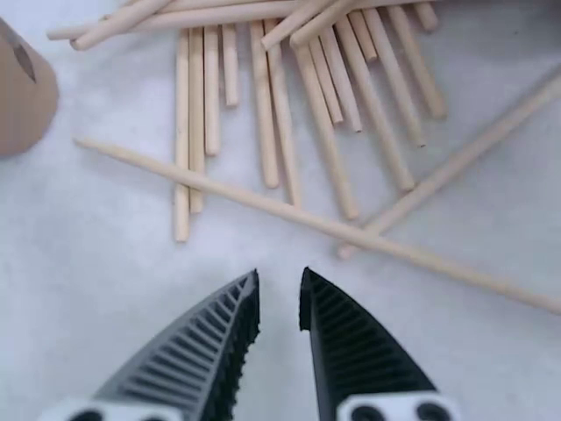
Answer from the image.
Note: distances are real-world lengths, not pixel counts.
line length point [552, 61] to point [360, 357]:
6.3 inches
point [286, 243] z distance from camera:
6.9 inches
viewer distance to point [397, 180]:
6.8 inches
